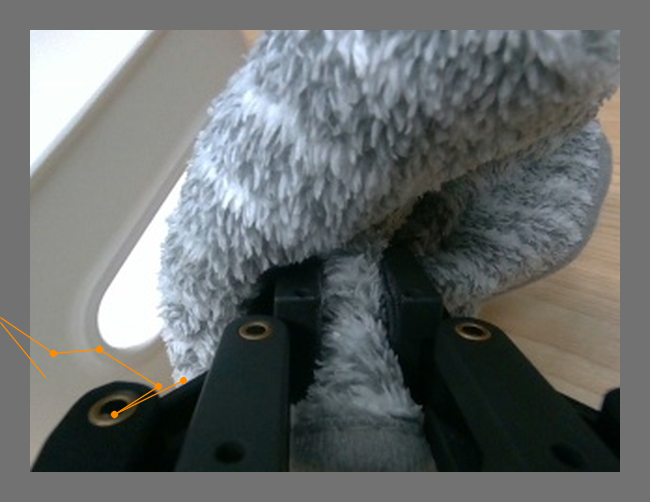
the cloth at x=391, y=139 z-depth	66 mm
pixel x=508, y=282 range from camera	100 mm
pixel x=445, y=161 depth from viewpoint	71 mm
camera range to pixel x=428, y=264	103 mm
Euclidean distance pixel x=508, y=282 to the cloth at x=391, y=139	54 mm
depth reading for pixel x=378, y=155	68 mm
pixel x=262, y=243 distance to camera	77 mm
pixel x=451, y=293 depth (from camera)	99 mm
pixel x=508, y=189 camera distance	102 mm
